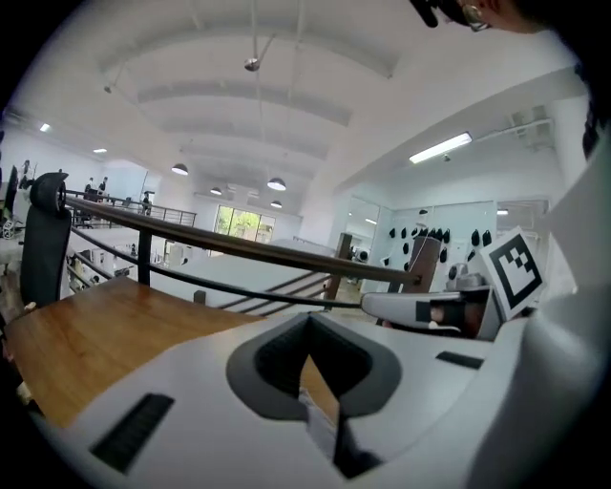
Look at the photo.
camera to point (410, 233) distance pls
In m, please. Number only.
3.16
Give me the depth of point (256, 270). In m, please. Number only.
2.22
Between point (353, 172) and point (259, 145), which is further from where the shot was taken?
point (259, 145)
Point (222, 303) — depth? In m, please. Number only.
2.06
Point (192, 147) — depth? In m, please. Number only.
3.71
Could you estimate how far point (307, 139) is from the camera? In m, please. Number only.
3.45
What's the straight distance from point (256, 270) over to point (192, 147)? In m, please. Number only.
5.21
